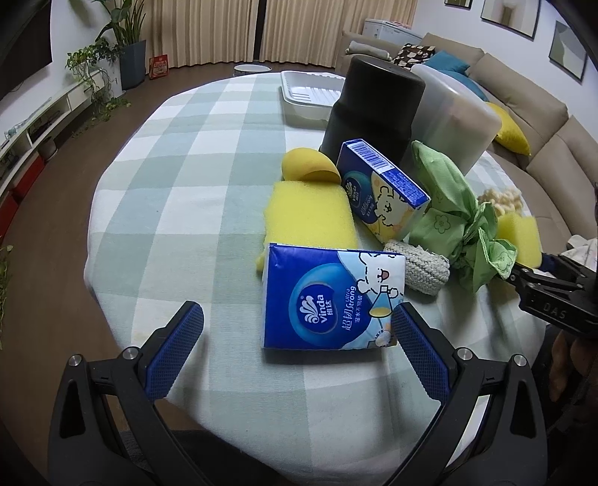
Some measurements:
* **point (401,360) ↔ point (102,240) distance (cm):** 24
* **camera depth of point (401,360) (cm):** 12
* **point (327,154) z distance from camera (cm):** 21
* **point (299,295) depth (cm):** 10
